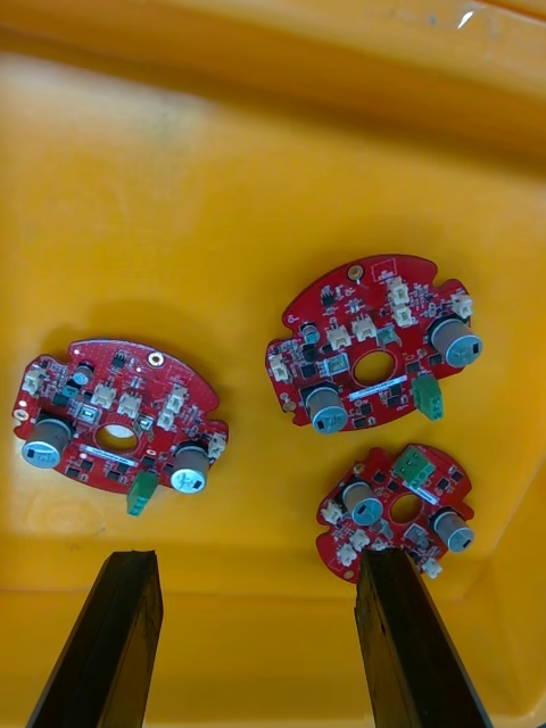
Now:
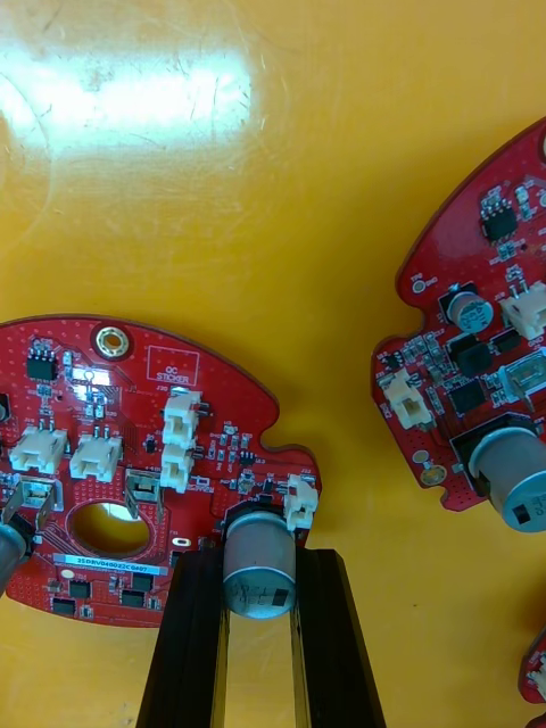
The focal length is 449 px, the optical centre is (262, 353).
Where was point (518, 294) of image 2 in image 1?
[333, 329]
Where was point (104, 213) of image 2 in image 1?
[147, 256]
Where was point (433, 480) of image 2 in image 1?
[289, 409]
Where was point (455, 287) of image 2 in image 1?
[306, 322]
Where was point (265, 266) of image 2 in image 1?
[223, 295]
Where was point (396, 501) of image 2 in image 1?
[271, 418]
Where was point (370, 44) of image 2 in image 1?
[287, 206]
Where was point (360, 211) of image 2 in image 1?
[272, 277]
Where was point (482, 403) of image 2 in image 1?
[315, 374]
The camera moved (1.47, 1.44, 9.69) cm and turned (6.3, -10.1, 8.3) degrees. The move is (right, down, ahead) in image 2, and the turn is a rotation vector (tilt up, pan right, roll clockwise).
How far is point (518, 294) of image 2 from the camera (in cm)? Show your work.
In image 1: (333, 329)
Lens distortion: small
Without the rotation = (333, 329) rotated by (-6.3, 10.1, -8.3) degrees = (416, 362)
Disparity in x = 416 - 518 = -102 px
Pixels from centre = 416 - 262 = 154 px
Depth = (focal length * move right - pixels from centre * move ahead) / disparity = (449 * 1.47 - 154 * 9.69) / (-102) = (660.03 - 1492.26) / (-102) = -832.23 / (-102) = 8.2 cm
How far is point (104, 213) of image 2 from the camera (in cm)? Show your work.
In image 1: (147, 256)
Lens distortion: small
Without the rotation = (147, 256) rotated by (-6.3, 10.1, -8.3) degrees = (221, 320)
Disparity in x = 221 - 104 = 117 px
Pixels from centre = 221 - 262 = -41 px
Depth = (focal length * move right - pixels from centre * move ahead) / disparity = (449 * 1.47 - (-41) * 9.69) / 117 = (660.03 - (-397.29)) / 117 = 1057.32 / 117 = 9.0 cm
